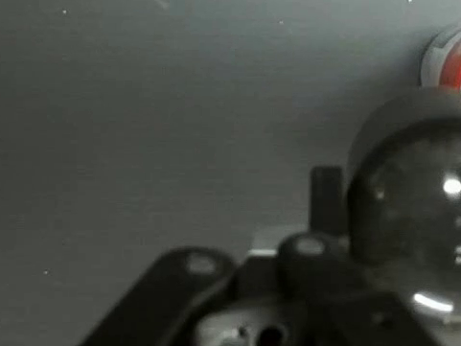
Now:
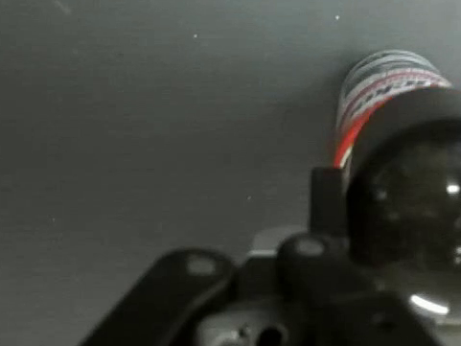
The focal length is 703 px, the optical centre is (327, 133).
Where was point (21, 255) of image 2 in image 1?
[122, 235]
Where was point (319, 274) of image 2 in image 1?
on the gripper
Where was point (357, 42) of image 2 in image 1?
[431, 21]
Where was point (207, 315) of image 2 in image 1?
on the gripper
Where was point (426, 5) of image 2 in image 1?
out of view
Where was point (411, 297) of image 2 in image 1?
moved
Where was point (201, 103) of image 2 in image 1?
[287, 85]
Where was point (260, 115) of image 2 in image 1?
[341, 93]
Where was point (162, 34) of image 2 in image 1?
[251, 23]
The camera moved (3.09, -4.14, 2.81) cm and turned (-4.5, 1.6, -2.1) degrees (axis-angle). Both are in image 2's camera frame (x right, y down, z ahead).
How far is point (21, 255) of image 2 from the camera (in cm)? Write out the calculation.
Match in image 1: (122, 235)
Lens distortion: small
Without the rotation = (122, 235) rotated by (4.5, -1.6, 2.1) degrees = (100, 172)
Disparity in y = 172 - 255 = -83 px
Pixels from centre = 172 - 133 = 39 px
Depth = (focal length · move down - pixels from centre · move ahead) / disparity = (703 · (-4.14) - 39 · 2.81) / (-83) = (-2910.42 - 109.59) / (-83) = -3020.01 / (-83) = 36.4 cm
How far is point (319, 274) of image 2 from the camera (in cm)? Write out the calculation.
Match in image 1: it moves with the camera, so can't triangulate
Estimated depth ≈ 11.4 cm
